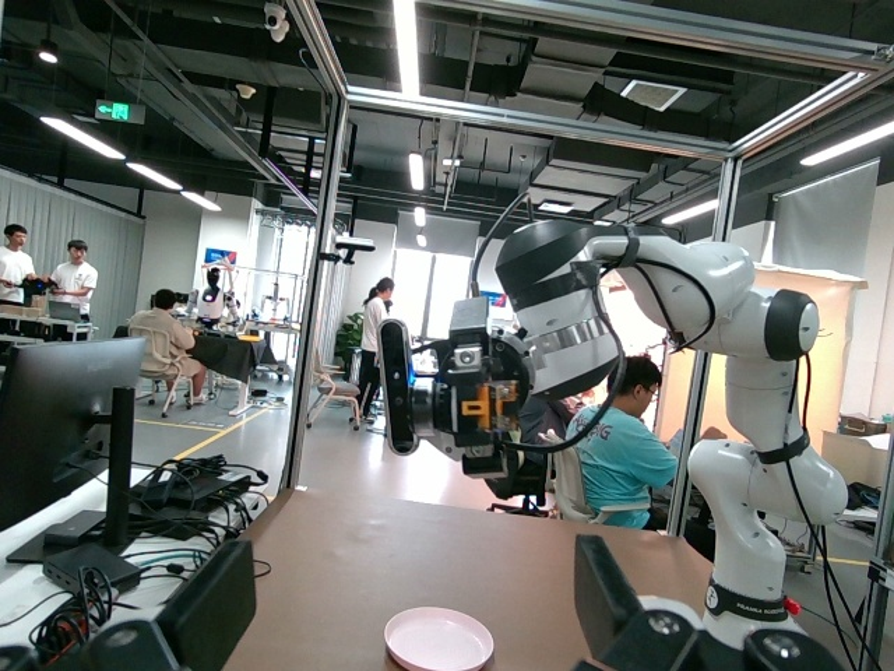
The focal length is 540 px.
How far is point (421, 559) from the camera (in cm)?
122.6
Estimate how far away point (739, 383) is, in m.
0.809
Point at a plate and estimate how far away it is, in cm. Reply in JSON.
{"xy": [429, 639], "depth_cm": 88.6}
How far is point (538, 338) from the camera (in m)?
0.505
